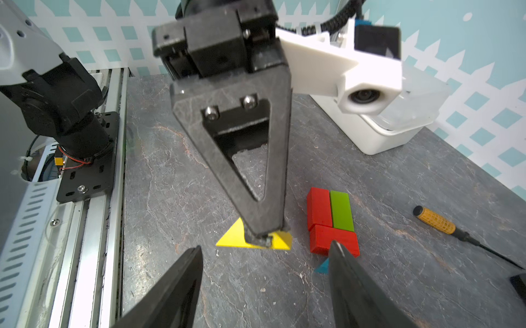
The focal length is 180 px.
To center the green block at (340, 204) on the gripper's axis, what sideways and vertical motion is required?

128mm to the right and 104mm down

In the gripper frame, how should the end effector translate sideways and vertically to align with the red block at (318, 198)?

94mm to the right and 98mm down

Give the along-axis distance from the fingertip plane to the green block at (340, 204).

~171mm

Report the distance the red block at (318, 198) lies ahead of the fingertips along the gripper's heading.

~176mm

